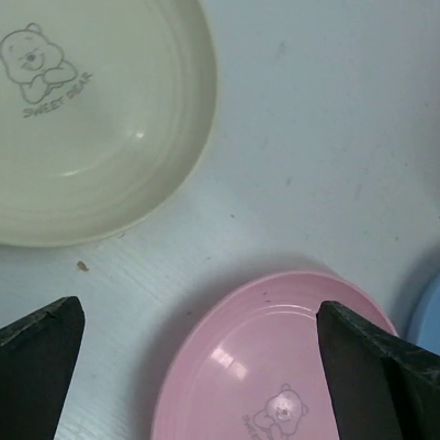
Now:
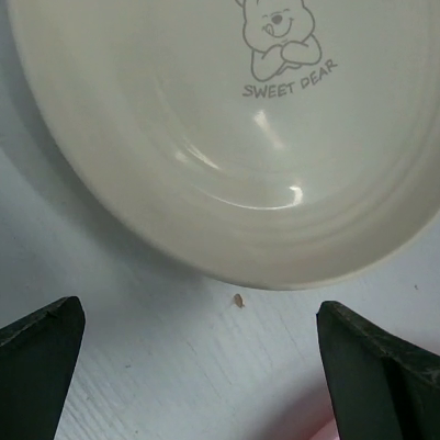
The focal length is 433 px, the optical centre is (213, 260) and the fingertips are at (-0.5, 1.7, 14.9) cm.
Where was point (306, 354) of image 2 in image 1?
[158, 293]
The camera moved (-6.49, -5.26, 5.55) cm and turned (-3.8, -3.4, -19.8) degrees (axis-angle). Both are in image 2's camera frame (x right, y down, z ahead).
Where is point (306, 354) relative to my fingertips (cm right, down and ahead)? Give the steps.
Match in image 1: (158, 293)
Lens distortion: small
With the camera's turn undone = (158, 293) rotated by (3.8, 3.4, 19.8) degrees = (181, 249)
Shift in x = 181 - 306 = -125 px
Pixels from centre = 181 - 213 = -32 px
Depth = (focal length * move right - pixels from centre * move ahead) / shift = (433 * (-6.49) - (-32) * 5.55) / (-125) = (-2810.17 - (-177.6)) / (-125) = -2632.57 / (-125) = 21.1 cm
Right of the camera = (x - centre x) * depth / focal length = (306 - 213) * 21.1 / 433 = 4.5 cm
Down from the camera = (y - centre y) * depth / focal length = (354 - 260) * 21.1 / 433 = 4.6 cm
From the fingertips = (right, down, depth) - fingertips = (4.5, 4.6, 21.1) - (-0.5, 1.7, 14.9) = (5.0, 2.9, 6.2) cm
Between the fingers? no
